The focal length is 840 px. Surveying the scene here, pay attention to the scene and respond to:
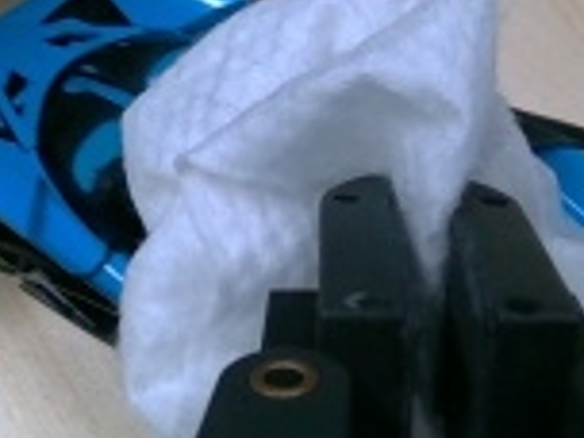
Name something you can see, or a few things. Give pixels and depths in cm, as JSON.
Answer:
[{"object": "white wet wipe", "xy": [343, 109], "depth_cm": 9.1}]

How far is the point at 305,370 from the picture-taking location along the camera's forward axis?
6.9 centimetres

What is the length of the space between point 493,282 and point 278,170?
0.098ft

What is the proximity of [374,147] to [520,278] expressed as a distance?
25mm

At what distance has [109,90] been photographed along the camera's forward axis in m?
0.15

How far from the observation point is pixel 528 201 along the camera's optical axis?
0.10m

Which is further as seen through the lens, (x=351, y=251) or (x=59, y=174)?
(x=59, y=174)

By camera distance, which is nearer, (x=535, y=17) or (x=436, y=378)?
(x=436, y=378)

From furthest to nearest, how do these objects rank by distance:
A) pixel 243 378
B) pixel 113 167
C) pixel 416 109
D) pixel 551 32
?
1. pixel 551 32
2. pixel 113 167
3. pixel 416 109
4. pixel 243 378

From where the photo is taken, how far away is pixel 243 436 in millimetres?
62

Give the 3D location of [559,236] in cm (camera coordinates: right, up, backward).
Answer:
(3.2, -0.2, -9.9)

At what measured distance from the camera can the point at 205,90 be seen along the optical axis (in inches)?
4.18

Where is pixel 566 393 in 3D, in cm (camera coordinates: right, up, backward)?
(2.3, -1.4, -6.8)

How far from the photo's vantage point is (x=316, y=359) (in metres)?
0.07

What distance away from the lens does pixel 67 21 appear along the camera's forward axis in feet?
0.53

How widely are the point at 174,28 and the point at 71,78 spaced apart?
21 millimetres

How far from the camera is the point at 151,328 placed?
0.310ft

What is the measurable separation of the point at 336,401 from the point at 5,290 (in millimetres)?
107
